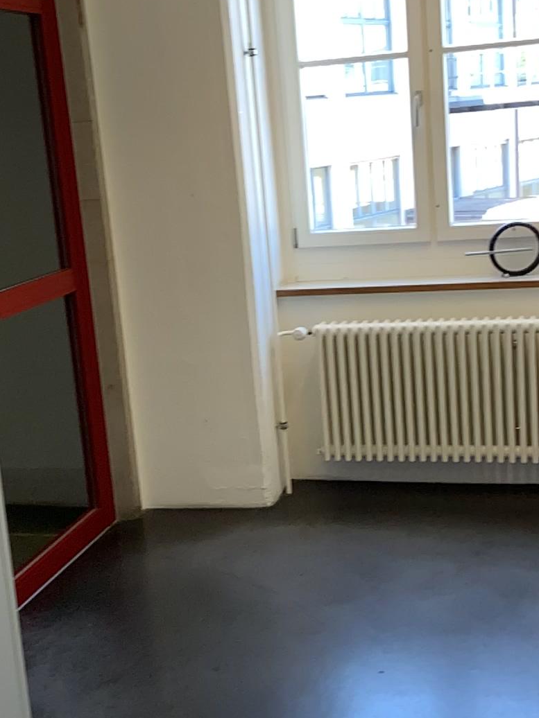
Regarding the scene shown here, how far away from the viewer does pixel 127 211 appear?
454 cm

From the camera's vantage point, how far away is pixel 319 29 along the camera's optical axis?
4718 mm

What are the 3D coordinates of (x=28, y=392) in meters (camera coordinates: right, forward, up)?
(-1.02, 4.69, -0.14)

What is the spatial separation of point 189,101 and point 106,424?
137 centimetres

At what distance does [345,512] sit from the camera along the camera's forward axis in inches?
178

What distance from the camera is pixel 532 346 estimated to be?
4457 mm

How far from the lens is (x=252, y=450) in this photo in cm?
464

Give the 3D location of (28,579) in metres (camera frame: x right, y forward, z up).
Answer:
(-0.88, 4.06, -0.80)

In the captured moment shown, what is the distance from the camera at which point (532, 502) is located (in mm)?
4482

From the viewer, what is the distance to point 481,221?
4787 millimetres

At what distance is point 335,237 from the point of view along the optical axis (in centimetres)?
491

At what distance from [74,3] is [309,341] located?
5.45ft

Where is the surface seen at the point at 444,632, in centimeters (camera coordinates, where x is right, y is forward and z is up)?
(54, 342, -84)

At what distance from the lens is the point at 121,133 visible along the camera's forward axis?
176 inches

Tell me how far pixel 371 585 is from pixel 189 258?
153 cm
